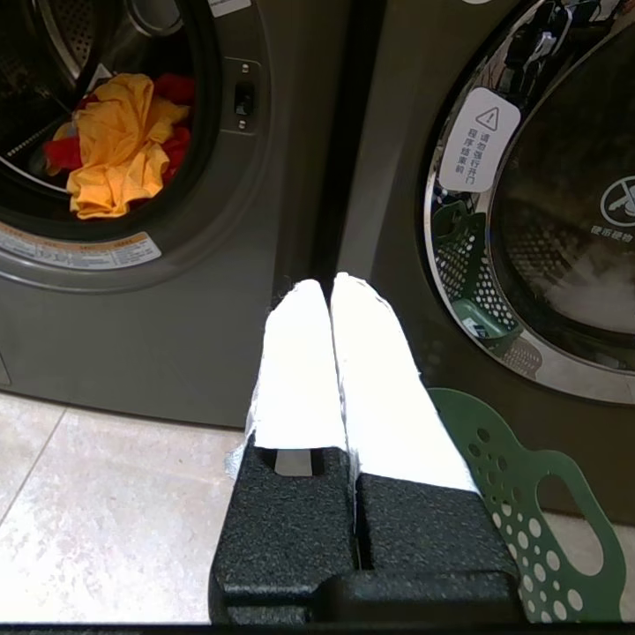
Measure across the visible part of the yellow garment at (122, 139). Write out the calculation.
True size ≈ 20.0 cm
Edges: (96, 217), (144, 75)
Size in the image = √((144 − 96)² + (217 − 75)²) = 150 px
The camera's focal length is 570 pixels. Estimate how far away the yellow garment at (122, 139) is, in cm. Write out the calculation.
Distance from the camera = focal length × true size / size in the image = 570 × 20.0 / 150 = 76.0 cm
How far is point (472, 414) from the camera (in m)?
0.68
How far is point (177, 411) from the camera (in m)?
0.95
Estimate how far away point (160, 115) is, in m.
0.78
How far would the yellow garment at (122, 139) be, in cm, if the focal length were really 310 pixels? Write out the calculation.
Distance from the camera = focal length × true size / size in the image = 310 × 20.0 / 150 = 41.3 cm
